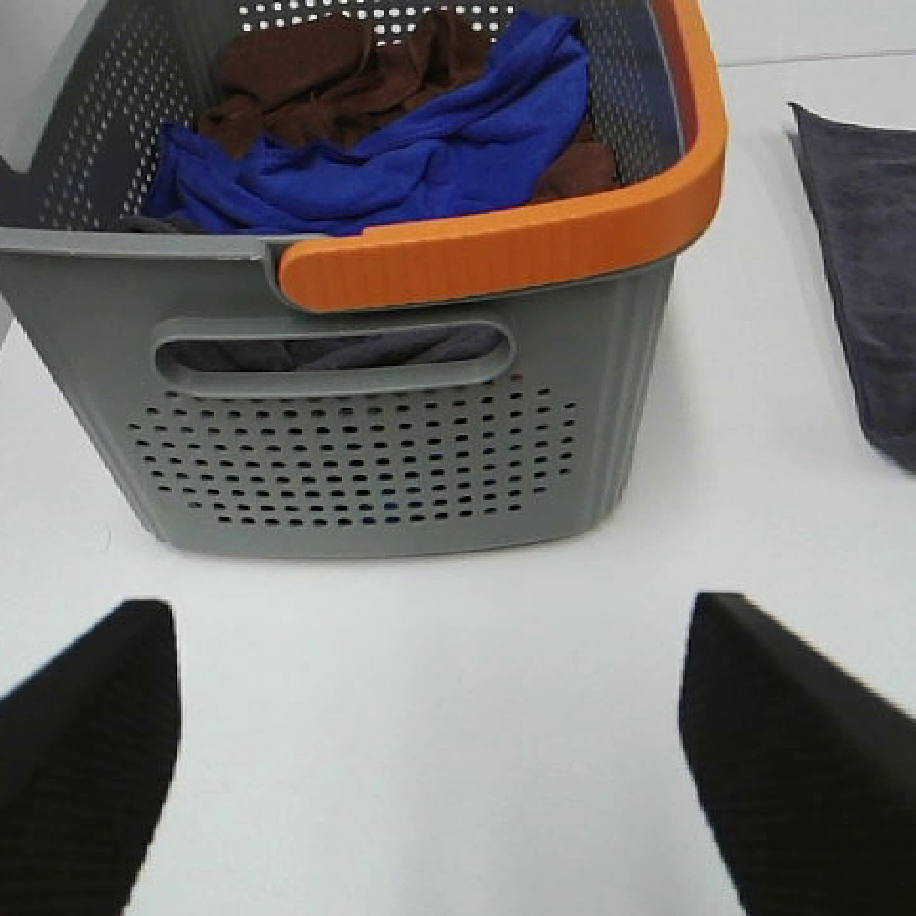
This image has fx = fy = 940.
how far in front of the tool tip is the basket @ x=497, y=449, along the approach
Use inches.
About 9.1 inches, forward only.
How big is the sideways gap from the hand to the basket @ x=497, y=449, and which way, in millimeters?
30 millimeters to the right, approximately.
